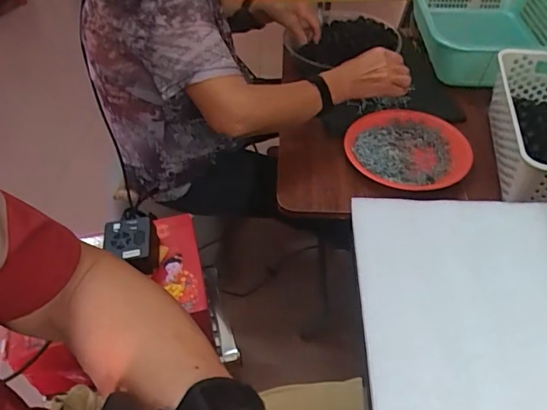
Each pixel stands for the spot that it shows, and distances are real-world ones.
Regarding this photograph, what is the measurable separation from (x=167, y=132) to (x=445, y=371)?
0.668 meters

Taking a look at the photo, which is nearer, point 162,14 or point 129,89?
point 162,14

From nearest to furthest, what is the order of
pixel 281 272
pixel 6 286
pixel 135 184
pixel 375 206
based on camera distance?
pixel 6 286, pixel 375 206, pixel 135 184, pixel 281 272

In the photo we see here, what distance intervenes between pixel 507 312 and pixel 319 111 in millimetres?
469

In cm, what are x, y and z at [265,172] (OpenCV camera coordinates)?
(-1.6, -6.6, 98.2)

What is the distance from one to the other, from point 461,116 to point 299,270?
543 mm

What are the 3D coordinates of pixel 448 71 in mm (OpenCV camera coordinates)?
(333, -254, 938)

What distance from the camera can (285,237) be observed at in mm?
1207

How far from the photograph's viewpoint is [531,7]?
113.8 cm

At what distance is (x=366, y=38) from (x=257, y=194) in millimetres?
398

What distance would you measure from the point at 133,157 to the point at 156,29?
0.283 meters

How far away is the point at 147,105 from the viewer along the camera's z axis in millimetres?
830

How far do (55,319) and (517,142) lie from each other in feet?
2.067

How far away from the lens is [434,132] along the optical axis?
2.682 ft

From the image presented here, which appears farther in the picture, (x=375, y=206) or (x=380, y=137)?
(x=380, y=137)

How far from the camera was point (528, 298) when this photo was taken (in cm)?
36.1

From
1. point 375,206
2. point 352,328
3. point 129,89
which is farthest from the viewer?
point 352,328

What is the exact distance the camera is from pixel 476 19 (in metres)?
1.179

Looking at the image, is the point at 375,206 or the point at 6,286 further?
the point at 375,206

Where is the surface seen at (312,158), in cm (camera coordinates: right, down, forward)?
(6.0, -7.1, 75.1)

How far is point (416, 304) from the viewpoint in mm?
356

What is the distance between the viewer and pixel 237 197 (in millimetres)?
947

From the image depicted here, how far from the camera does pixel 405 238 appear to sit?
15.80 inches
